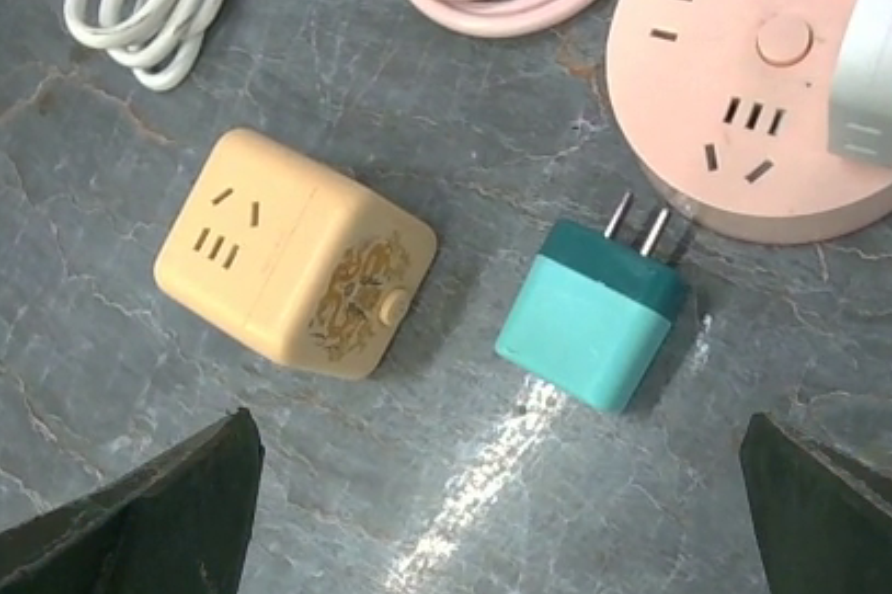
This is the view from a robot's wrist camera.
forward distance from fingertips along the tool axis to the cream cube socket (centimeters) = 9.2
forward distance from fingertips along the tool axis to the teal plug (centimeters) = 8.0
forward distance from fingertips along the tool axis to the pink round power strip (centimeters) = 14.1
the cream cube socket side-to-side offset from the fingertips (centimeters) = left 6.2
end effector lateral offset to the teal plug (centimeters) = right 2.6
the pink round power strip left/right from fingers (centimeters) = right 6.5
